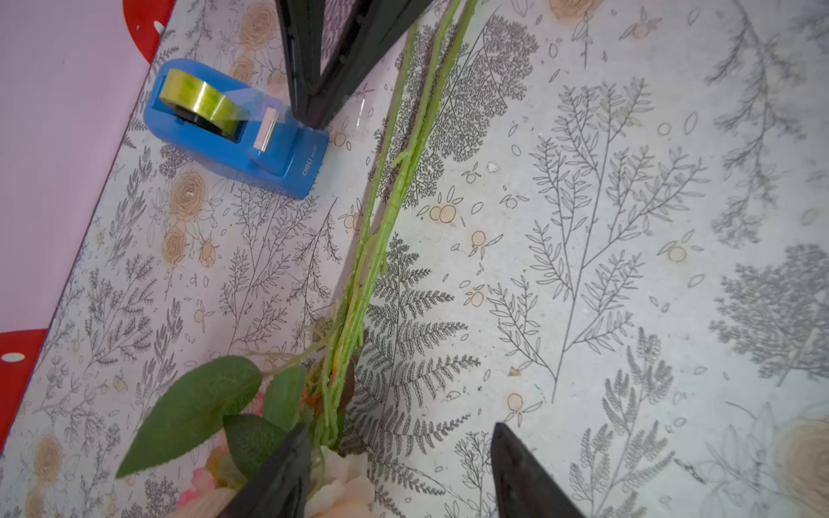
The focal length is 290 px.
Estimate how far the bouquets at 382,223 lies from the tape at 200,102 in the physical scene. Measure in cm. 13.0
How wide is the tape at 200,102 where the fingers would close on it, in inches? 1.0
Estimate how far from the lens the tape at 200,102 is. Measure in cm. 17.5
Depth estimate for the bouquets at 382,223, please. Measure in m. 0.171
